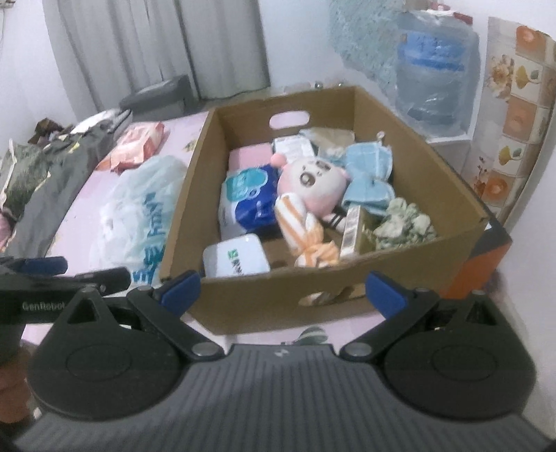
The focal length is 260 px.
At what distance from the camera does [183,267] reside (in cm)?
21.3

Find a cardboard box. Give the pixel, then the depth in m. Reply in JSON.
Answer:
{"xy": [462, 209], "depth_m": 0.203}

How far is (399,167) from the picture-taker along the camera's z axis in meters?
0.329

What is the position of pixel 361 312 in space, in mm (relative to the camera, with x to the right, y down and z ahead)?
(81, 100, 248)

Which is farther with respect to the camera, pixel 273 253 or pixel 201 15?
pixel 201 15

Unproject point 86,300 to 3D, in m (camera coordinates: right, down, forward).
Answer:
(-0.069, 0.030, 0.068)

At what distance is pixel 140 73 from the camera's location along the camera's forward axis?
2.025 metres

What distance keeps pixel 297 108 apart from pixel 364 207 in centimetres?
27.0

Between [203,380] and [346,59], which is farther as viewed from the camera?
[346,59]

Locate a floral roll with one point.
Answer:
(514, 104)

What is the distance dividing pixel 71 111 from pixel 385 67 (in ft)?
9.771

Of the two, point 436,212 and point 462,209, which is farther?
point 436,212

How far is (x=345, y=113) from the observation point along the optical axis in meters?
0.470

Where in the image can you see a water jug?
(434, 70)

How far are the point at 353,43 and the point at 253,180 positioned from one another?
1.558m

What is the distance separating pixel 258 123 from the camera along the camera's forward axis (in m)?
0.478

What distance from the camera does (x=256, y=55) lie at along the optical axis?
6.623ft

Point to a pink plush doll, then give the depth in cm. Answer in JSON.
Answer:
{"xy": [316, 188], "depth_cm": 31.1}

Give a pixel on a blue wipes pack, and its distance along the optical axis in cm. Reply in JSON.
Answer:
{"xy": [247, 195], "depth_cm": 34.4}

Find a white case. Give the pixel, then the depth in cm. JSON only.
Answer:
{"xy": [236, 259], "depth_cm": 24.8}

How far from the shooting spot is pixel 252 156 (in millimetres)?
461

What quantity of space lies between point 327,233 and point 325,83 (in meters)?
1.891

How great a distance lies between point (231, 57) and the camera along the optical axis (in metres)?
2.027
